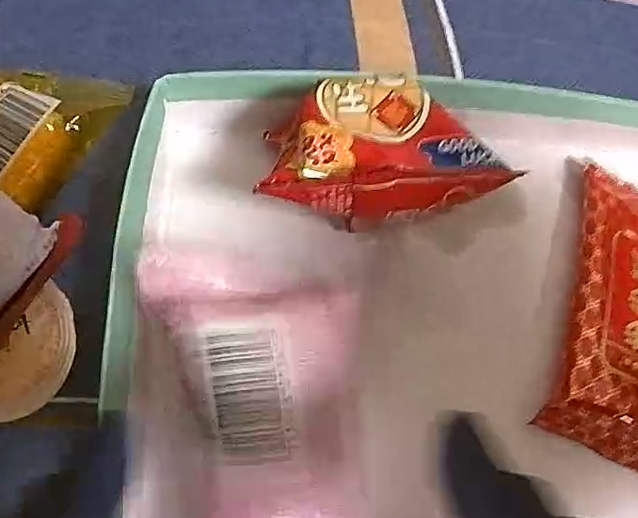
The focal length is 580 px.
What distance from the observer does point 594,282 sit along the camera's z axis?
0.195 m

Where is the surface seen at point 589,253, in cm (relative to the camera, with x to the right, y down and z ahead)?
(10.2, -0.3, 20.1)

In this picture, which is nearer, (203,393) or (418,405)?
(203,393)

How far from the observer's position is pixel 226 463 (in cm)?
13.8

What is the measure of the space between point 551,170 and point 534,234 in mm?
34

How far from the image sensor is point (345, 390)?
6.01 inches

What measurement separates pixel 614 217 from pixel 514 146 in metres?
0.051

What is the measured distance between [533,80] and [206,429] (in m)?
0.214

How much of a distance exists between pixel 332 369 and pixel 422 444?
4.9 centimetres

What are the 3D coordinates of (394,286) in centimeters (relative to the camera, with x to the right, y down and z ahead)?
(2.6, 0.9, 20.0)

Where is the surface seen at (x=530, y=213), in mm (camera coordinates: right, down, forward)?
(84, -18, 217)

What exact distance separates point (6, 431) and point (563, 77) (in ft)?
0.933

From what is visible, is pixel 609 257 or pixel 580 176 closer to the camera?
pixel 609 257

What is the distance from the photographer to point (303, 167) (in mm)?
159

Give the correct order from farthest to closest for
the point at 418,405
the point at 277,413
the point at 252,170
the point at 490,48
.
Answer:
the point at 490,48 → the point at 252,170 → the point at 418,405 → the point at 277,413

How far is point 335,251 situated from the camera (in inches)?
8.01

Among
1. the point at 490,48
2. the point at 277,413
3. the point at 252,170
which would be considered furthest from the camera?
the point at 490,48

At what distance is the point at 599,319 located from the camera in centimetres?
18.7

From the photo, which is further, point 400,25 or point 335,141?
point 400,25

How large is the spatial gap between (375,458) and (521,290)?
3.22 inches

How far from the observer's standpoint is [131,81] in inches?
9.22

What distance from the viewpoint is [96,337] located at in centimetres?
18.6

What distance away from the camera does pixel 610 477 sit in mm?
176
